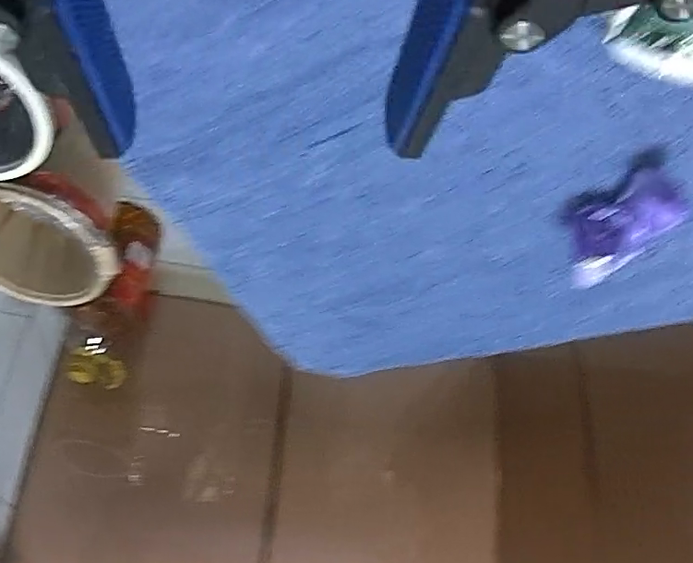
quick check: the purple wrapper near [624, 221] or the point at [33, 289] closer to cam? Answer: The purple wrapper near [624, 221].
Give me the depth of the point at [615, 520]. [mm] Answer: 687mm.
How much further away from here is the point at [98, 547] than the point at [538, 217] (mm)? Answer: 431mm.
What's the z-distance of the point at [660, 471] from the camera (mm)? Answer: 632mm.
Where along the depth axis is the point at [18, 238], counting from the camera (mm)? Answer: 842mm.
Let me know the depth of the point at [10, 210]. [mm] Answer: 836mm.
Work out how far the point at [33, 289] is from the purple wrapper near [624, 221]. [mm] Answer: 847mm.
